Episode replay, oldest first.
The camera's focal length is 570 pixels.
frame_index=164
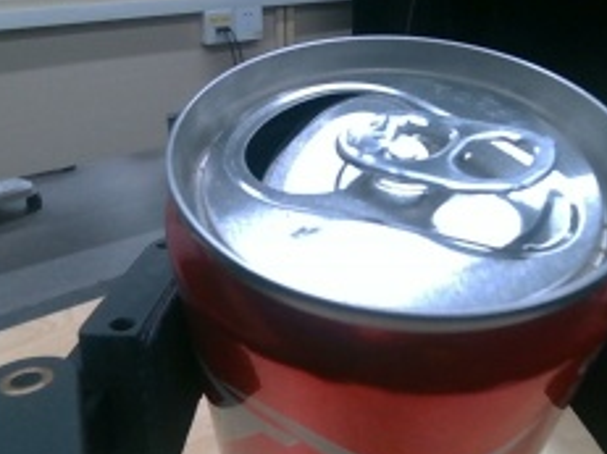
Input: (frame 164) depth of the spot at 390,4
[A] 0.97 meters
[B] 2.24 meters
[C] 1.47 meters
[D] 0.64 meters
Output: C
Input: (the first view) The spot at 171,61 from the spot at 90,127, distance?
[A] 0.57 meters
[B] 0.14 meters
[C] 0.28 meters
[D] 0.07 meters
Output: C
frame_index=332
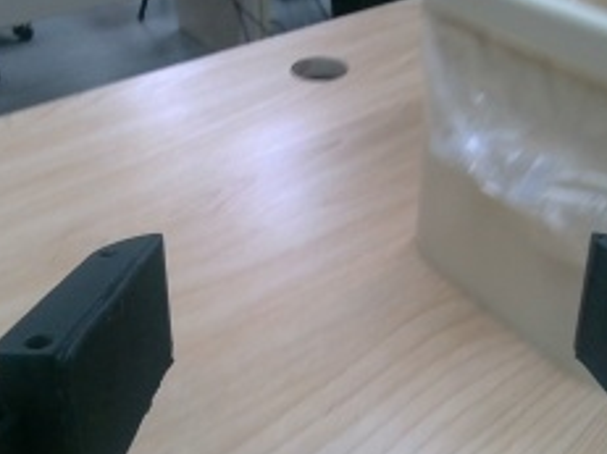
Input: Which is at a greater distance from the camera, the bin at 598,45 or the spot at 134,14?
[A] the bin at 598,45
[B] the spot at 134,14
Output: B
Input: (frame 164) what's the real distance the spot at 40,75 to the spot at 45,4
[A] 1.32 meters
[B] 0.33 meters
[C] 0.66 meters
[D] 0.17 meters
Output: D
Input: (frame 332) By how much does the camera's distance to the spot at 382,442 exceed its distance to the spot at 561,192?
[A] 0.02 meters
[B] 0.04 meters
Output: B
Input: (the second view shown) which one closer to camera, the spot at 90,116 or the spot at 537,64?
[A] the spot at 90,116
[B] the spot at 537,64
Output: B
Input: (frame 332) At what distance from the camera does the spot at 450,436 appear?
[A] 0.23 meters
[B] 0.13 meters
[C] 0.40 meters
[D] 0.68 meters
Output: A
